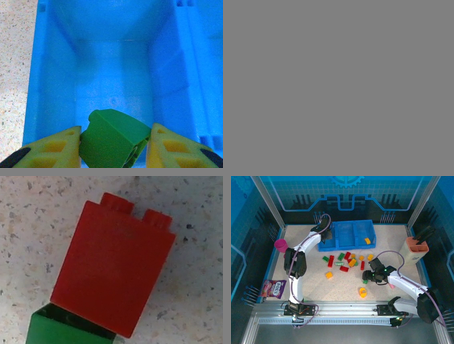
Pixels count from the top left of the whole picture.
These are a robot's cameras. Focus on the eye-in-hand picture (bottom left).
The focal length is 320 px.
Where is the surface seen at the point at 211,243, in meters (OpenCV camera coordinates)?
(0.039, -0.006, 0.129)

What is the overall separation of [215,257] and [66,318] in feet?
0.21

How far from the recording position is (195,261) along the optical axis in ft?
0.43

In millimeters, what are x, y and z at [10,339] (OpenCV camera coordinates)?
(-50, 39, 151)

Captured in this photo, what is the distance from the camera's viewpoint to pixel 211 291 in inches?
5.16

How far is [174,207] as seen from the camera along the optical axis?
5.14 inches

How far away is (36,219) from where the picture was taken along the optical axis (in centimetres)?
14.2

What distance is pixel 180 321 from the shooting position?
0.13 metres

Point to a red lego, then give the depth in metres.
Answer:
(112, 266), 0.106 metres

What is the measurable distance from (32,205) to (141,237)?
6.2 cm

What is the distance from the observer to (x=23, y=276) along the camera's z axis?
0.479ft

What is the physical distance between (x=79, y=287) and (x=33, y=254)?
0.147 feet

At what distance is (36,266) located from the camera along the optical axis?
0.14 meters

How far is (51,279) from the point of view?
0.14 metres

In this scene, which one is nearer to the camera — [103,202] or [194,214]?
[103,202]

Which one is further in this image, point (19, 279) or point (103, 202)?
point (19, 279)
